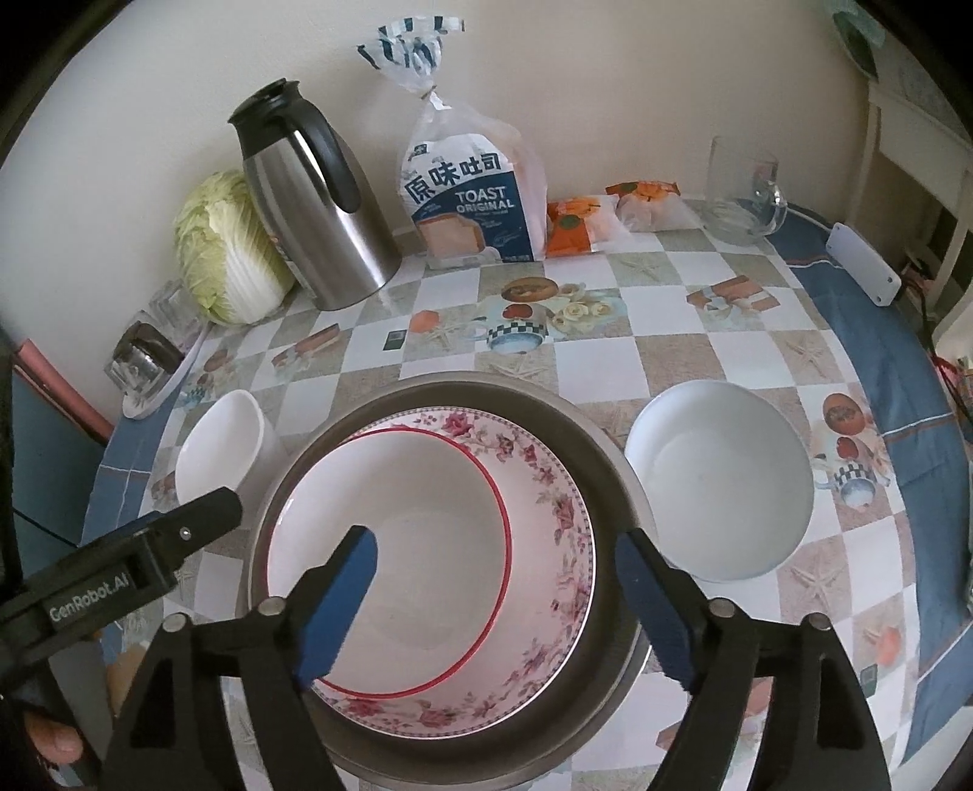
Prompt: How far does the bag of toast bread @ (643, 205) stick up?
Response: Its top is 0.042 m up.

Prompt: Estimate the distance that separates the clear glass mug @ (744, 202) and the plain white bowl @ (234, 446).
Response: Straight line: 0.589 m.

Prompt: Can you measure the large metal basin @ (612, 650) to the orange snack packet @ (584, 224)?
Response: It comes to 0.357 m.

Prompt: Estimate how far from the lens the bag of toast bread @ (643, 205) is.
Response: Around 0.332 m.

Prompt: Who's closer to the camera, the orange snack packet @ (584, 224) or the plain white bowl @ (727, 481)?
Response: That would be the plain white bowl.

